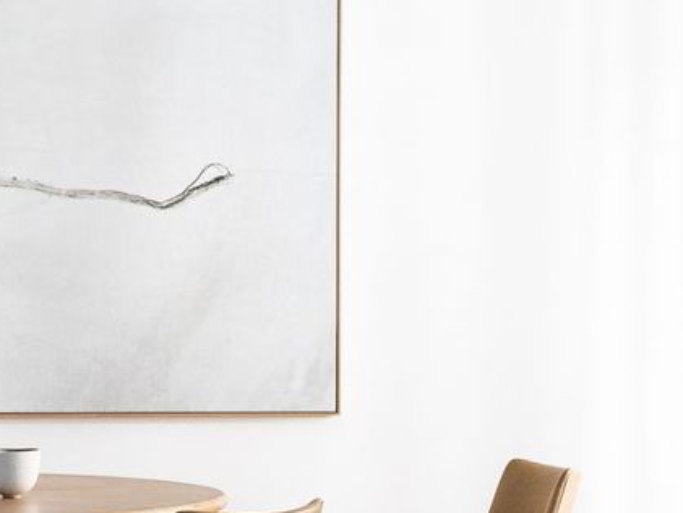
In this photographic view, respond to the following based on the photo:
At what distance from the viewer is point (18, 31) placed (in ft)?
16.3

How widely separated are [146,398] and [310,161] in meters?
0.92

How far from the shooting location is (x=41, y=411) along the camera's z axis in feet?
16.1

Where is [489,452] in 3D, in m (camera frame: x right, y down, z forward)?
(0.48, 0.64, 5.15)

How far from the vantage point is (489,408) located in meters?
5.16

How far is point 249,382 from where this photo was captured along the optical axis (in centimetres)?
501

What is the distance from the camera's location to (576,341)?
5.20 m

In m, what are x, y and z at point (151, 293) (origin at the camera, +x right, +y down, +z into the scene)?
(-0.61, 0.12, 4.98)

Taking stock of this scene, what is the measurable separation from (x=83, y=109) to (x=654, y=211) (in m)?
1.89

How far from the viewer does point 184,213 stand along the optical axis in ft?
16.4

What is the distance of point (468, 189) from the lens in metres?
5.18

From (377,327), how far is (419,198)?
44 cm

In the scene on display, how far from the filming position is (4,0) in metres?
4.97

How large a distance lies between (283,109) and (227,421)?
102 centimetres

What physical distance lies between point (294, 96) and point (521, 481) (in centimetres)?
165

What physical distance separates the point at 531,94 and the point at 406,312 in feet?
2.68

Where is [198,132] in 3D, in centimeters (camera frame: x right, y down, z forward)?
(-46, -40, 503)

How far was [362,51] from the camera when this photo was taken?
5.16 metres
